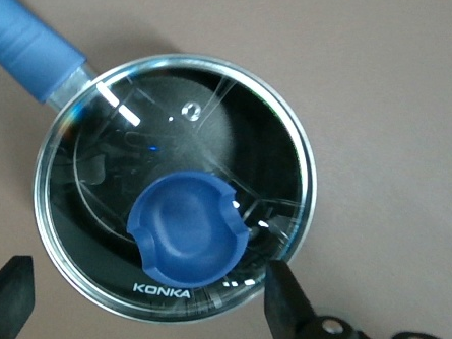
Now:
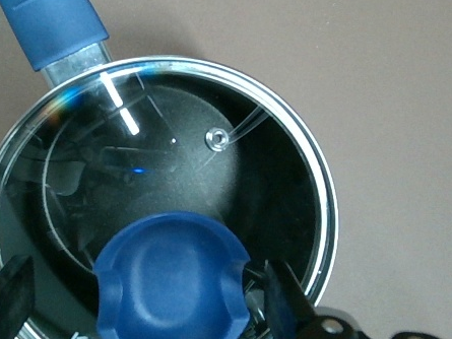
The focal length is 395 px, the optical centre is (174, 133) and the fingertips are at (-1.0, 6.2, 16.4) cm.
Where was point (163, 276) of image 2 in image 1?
[179, 222]
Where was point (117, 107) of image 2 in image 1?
[114, 107]
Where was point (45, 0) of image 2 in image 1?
[31, 50]
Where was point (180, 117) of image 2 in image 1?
[168, 98]
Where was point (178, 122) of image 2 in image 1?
[168, 103]
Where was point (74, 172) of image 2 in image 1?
[98, 164]
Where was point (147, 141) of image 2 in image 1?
[148, 126]
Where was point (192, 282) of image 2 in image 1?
[202, 220]
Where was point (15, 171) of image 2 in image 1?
[53, 179]
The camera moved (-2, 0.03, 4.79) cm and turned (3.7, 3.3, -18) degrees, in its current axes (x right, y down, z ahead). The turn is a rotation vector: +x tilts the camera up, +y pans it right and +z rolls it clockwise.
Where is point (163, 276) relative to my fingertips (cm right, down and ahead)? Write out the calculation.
Same point in image 1: (179, 222)
Lens distortion: small
Corrected for the turn = (179, 222) rotated by (-3.7, -3.3, 18) degrees = (124, 243)
Shift in x = 124 - 163 = -39 px
Pixels from centre = 124 - 174 = -50 px
Depth = (focal length * move right - pixels from centre * move ahead) / shift = (395 * (-2) - (-50) * 4.79) / (-39) = (-790 - (-239.5)) / (-39) = -550.5 / (-39) = 14.1 cm
Right of the camera = (x - centre x) * depth / focal length = (163 - 174) * 14.1 / 395 = -0.4 cm
Down from the camera = (y - centre y) * depth / focal length = (276 - 133) * 14.1 / 395 = 5.1 cm
From the fingertips = (right, down, depth) - fingertips = (-0.4, 5.1, 14.1) - (-1.0, 6.2, 16.4) = (0.6, -1.1, -2.3) cm
Between the fingers? maybe
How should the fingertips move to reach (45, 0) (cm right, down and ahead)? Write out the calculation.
Same point in image 1: (31, 50)
Lens distortion: small
Corrected for the turn = (31, 50) rotated by (-3.7, -3.3, 18) degrees = (37, 31)
Shift in y = 31 - 0 = 31 px
Pixels from centre = 31 - 133 = -102 px
Depth = (focal length * move down - pixels from centre * move ahead) / shift = (395 * 0.03 - (-102) * 4.79) / 31 = (11.85 - (-488.58)) / 31 = 500.43 / 31 = 16.1 cm
Right of the camera = (x - centre x) * depth / focal length = (45 - 174) * 16.1 / 395 = -5.3 cm
Down from the camera = (y - centre y) * depth / focal length = (0 - 133) * 16.1 / 395 = -5.4 cm
From the fingertips = (right, down, depth) - fingertips = (-5.3, -5.4, 16.1) - (-1.0, 6.2, 16.4) = (-4.3, -11.6, -0.3) cm
Between the fingers? no
